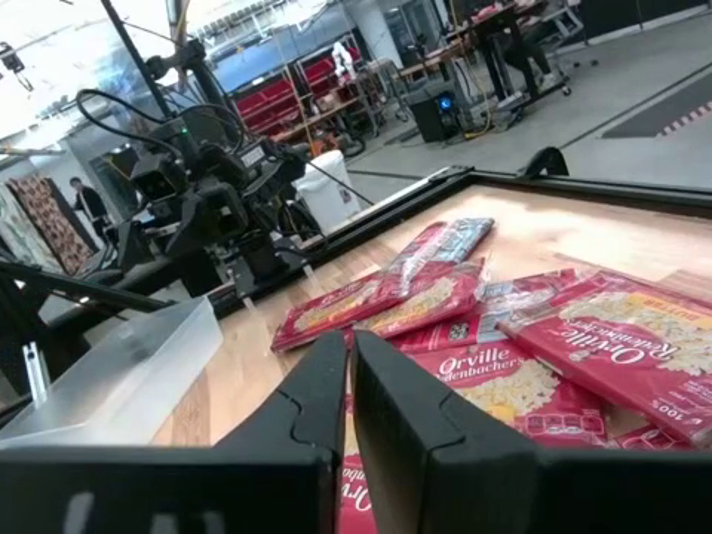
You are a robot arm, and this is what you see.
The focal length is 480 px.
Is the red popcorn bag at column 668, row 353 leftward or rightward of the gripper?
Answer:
right
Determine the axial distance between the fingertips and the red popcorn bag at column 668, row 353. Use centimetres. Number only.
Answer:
15.8
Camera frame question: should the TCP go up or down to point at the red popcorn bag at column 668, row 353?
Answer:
down
